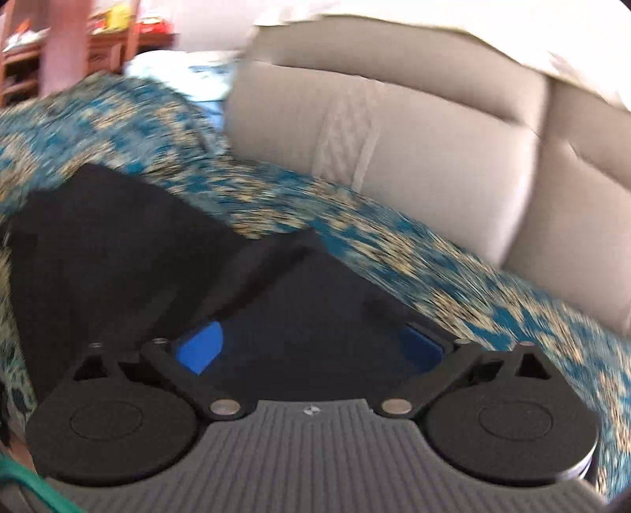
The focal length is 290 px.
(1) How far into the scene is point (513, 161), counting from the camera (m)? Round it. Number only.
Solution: 0.39
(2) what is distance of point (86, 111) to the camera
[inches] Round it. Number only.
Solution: 15
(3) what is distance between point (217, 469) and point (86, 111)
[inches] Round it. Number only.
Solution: 23
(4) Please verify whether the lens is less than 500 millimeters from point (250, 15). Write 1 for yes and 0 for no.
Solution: 0
